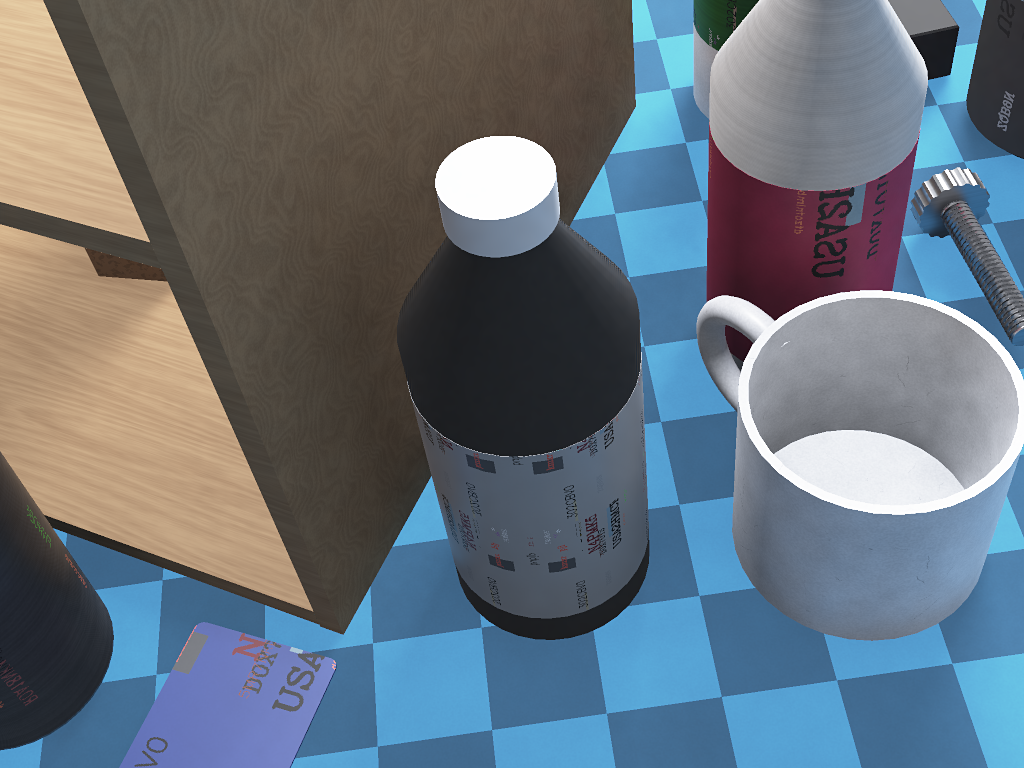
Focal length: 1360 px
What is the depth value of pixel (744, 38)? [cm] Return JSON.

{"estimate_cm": 41.4}

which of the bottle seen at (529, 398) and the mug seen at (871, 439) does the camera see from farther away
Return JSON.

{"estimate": "mug"}

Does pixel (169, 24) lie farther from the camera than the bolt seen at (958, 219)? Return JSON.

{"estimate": false}

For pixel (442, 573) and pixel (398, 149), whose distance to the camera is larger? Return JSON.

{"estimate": "pixel (442, 573)"}

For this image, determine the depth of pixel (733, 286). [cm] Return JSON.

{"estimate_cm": 47.2}

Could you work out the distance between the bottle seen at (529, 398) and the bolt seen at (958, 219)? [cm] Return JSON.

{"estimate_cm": 25.0}

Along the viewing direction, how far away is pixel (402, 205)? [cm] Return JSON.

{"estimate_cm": 41.6}

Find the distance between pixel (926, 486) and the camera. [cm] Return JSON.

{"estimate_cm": 46.9}

